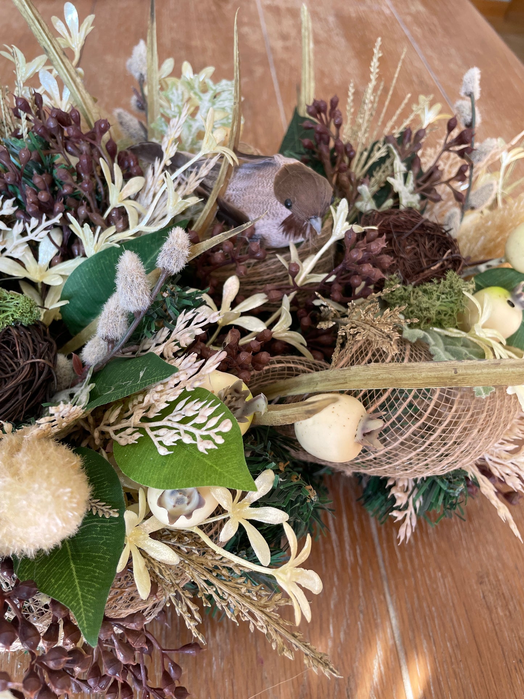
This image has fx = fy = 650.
The dried grass blade at pixel (232, 146) is how far from the camera? Answer: 39.4 cm.
What's the extra depth of the green moss clump at pixel (431, 300) beyond the cream apple ornament at pixel (338, 430)? Answer: 6.9 cm.
How far do you reckon the dried grass blade at pixel (232, 146) is from the cream apple ornament at pixel (338, 430)? Answer: 18.5 cm.
camera distance: pixel (118, 324) less than pixel (397, 397)? Answer: Yes.
At what distance from the camera does pixel (233, 445) appear? Answer: 29.6 cm.
i need the depth for pixel (204, 406) Answer: 30.3 cm.
